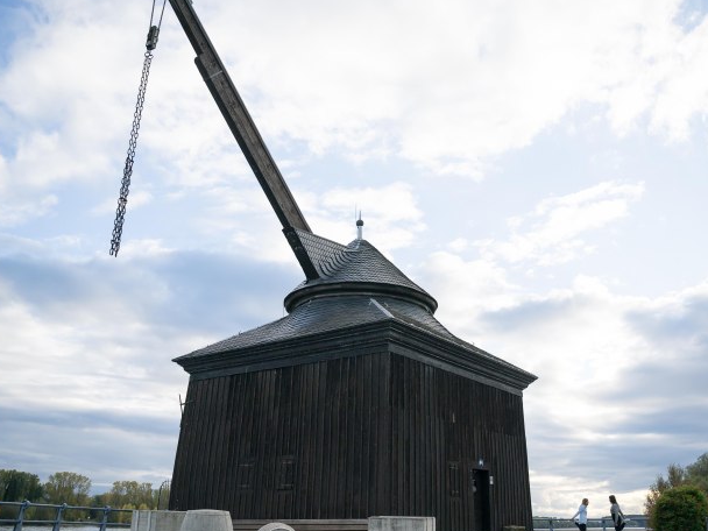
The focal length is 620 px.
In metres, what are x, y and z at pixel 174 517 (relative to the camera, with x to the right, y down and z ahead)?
(-3.65, 5.13, 12.82)

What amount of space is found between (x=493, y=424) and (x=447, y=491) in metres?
3.77

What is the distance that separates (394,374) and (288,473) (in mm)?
4194

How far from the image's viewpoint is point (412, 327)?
1745 centimetres

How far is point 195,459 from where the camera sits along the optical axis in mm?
20181

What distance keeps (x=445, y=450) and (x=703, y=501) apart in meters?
7.77

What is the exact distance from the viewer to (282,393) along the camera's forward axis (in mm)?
18853

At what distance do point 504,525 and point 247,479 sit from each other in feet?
27.5

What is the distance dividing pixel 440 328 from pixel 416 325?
3492 millimetres

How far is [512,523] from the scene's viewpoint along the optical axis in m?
20.5

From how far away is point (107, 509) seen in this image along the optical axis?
18.3 meters

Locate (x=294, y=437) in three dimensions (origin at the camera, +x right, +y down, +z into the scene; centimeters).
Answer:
(-172, 496, 1801)

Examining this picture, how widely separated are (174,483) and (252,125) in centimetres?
1214

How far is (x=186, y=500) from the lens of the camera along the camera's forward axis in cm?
1994

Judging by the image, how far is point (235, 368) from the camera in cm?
2036

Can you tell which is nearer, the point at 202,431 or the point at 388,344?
the point at 388,344

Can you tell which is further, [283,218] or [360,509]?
[283,218]

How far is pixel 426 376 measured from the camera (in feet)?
59.7

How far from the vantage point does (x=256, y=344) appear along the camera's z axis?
19.7 m

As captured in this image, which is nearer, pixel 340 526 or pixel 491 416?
pixel 340 526

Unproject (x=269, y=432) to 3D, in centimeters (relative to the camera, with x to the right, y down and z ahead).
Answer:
(-250, 498, 1862)
